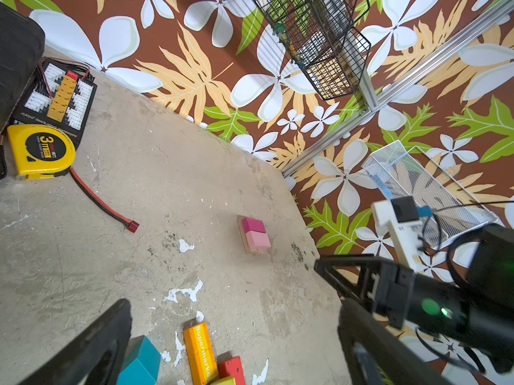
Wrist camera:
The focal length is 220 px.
If someone named the wrong side of the teal block at 141,361 for the yellow tape measure at 42,147 from the camera's view, which side would the error say: left or right? Return JSON. Answer: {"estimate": "right"}
In the camera's view, which direction should the gripper travel to get farther from the yellow tape measure at 42,147, left or right? Return JSON. Answer: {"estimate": "right"}
Would turning the camera to the right make the teal block at 141,361 drift toward the edge of the frame? Return JSON. Answer: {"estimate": "yes"}
Rotate this image 180 degrees: would the teal block at 141,361 then appear higher than the yellow tape measure at 42,147? Return JSON. Answer: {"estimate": "yes"}
